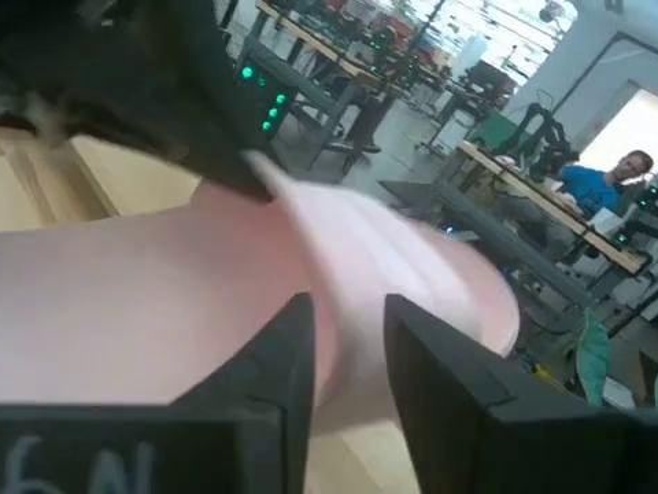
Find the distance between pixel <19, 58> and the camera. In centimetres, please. I'd estimate 11.7 cm.
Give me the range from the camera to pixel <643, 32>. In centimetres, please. About 337.7 cm.
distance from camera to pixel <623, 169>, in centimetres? 339.8 cm or so.
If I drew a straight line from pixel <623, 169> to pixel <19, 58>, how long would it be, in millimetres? About 4010 mm.
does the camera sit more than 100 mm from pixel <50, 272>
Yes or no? Yes.
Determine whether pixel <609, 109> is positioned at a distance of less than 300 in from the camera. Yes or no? Yes.
